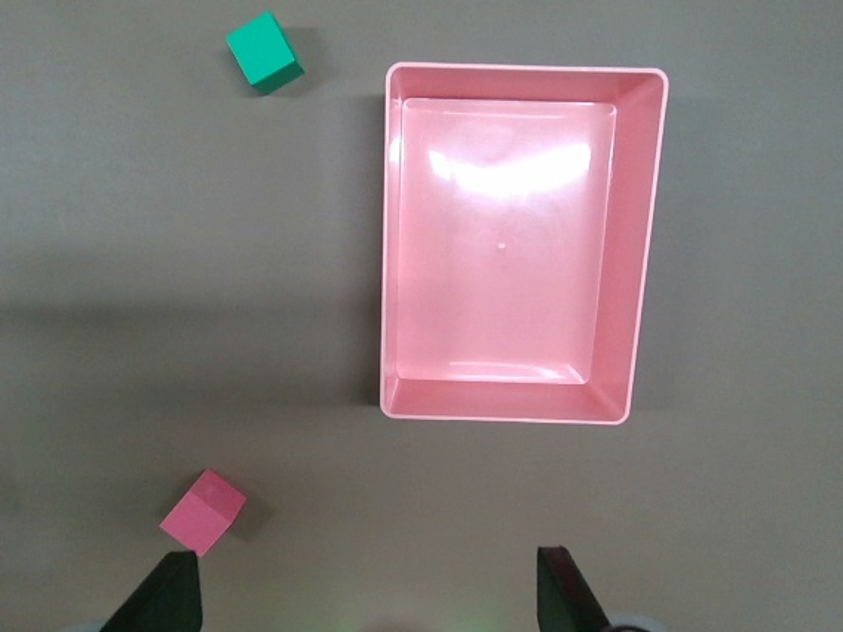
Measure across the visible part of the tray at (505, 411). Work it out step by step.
Physical size: about 32.9 cm
Edges: (517, 421), (526, 68)
Size in pixels = sqrt((526 - 517)^2 + (421 - 68)^2) = 353 px
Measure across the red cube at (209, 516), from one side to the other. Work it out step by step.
Physical size: about 6.1 cm
Edges: (183, 495), (226, 530)
Size in pixels = sqrt((226 - 183)^2 + (530 - 495)^2) = 55 px
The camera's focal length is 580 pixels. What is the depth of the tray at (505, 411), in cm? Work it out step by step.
Depth = focal length * physical size / size in pixels = 580 * 32.9 / 353 = 54.1 cm
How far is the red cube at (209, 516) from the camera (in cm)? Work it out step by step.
Depth = focal length * physical size / size in pixels = 580 * 6.1 / 55 = 64.3 cm
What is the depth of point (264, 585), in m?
0.730
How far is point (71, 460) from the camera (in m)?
0.695
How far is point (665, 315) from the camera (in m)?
0.629
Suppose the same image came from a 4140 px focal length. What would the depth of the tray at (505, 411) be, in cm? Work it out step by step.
Depth = focal length * physical size / size in pixels = 4140 * 32.9 / 353 = 385.9 cm
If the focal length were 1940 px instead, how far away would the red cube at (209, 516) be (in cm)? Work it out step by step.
Depth = focal length * physical size / size in pixels = 1940 * 6.1 / 55 = 215.2 cm
